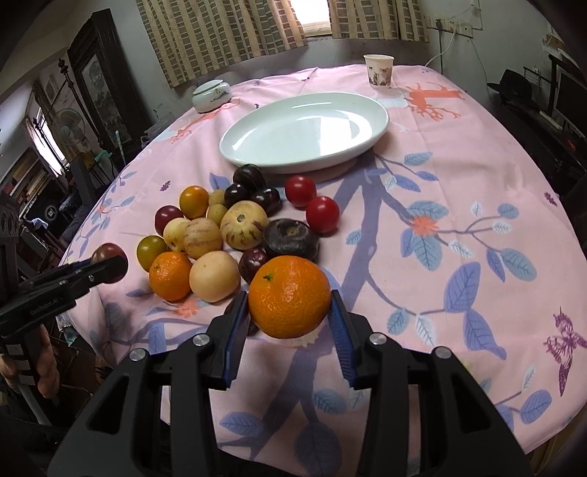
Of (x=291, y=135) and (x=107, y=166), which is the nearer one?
(x=291, y=135)

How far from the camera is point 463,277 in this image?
13.6 cm

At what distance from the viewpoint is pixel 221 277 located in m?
0.172

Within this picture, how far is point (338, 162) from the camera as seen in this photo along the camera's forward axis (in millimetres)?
236

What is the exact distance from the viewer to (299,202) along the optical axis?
0.220 metres

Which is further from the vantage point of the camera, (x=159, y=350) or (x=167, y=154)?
(x=167, y=154)

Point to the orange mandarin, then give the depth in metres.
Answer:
(289,295), 0.098 metres

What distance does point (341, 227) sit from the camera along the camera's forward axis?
0.666ft

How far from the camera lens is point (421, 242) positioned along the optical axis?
16.9 cm

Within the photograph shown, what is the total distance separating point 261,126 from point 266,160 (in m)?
0.120

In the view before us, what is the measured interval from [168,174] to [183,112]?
1.365m

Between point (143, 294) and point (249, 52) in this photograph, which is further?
point (249, 52)

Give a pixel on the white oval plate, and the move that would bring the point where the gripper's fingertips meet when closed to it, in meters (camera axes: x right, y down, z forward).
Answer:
(374, 136), offset (0.094, -0.155, 0.097)

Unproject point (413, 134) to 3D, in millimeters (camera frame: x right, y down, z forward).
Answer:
(178, -154, 267)

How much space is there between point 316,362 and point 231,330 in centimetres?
6.0

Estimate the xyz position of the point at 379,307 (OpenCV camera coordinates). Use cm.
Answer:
(6.3, 4.9, 14.8)

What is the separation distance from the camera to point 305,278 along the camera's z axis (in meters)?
0.103

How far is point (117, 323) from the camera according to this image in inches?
6.48

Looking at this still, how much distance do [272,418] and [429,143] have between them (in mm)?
337
